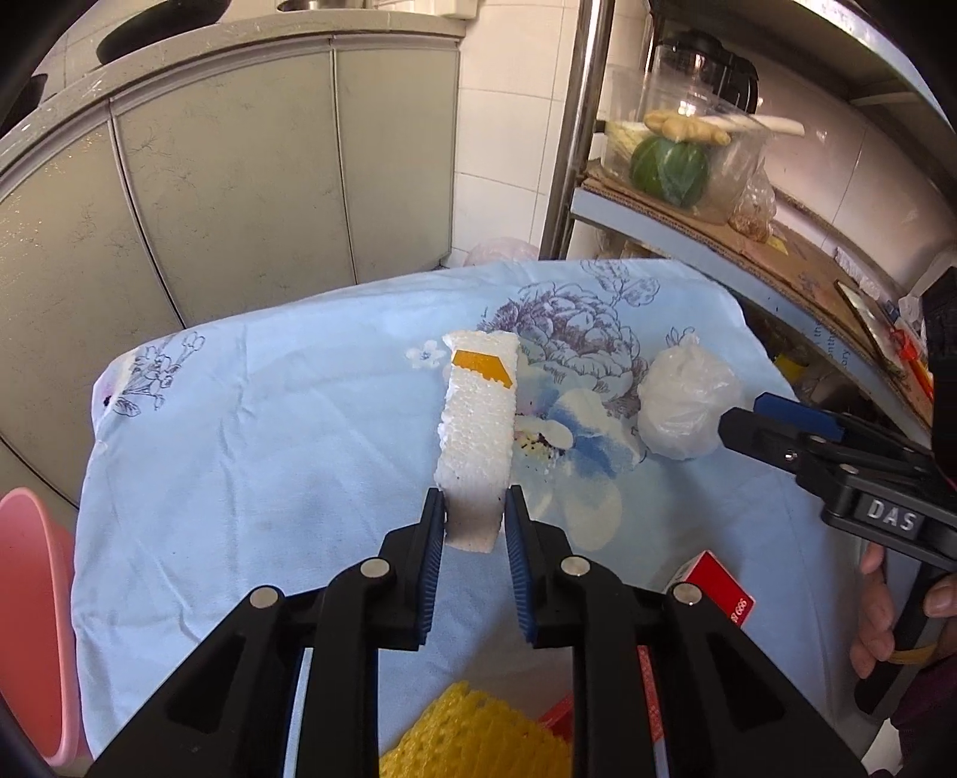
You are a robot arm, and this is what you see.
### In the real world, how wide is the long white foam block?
2.6 cm

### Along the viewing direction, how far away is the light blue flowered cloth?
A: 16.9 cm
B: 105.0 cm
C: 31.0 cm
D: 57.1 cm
A

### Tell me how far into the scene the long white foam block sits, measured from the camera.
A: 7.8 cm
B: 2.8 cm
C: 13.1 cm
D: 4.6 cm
C

